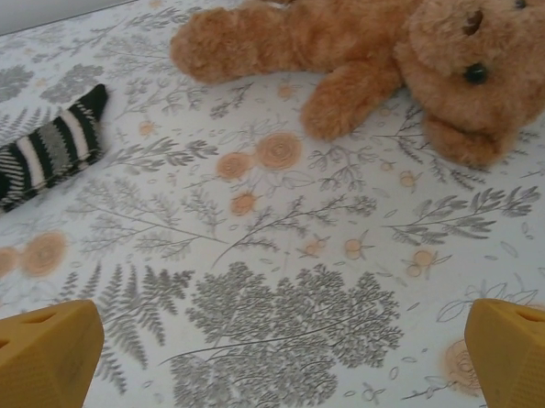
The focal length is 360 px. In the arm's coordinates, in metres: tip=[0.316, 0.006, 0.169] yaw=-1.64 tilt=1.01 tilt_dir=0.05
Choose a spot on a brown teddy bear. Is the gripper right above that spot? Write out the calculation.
Brown teddy bear: at (382, 41)
Spot straight below the gripper: (330, 366)
Offset right in the picture: about 0.060 m
Offset up in the picture: about 0.214 m
Picture right, in the arm's axes = (cos(yaw), sin(yaw)) = (cos(-1.64), sin(-1.64)) = (-0.069, -0.998)
Picture up, in the arm's axes = (-sin(yaw), cos(yaw)) = (0.998, -0.069)
Move = offset right * picture right + offset up * picture up = 0.060 * (-0.069, -0.998) + 0.214 * (0.998, -0.069) = (0.209, -0.075) m
Target = tip + move = (0.316, 0.006) + (0.209, -0.075) = (0.525, -0.069) m
Length of the move = sqrt(0.209^2 + (-0.075)^2) = 0.222 m
Lined up (within 0.02 m)? 0.222 >= 0.02, so no
